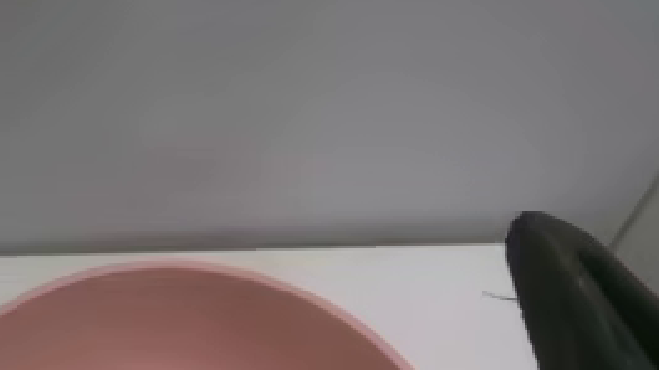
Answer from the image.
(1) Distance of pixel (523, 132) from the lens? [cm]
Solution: 29.8 cm from the camera.
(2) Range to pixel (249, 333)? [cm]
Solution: Its depth is about 23.1 cm.
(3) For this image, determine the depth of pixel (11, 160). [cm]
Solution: Pixel (11, 160) sits about 26.8 cm away.
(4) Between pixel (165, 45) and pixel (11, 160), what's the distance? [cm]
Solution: Around 7.3 cm.
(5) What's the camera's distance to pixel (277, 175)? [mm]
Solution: About 295 mm.
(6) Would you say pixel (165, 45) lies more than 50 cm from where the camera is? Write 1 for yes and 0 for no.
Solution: 0
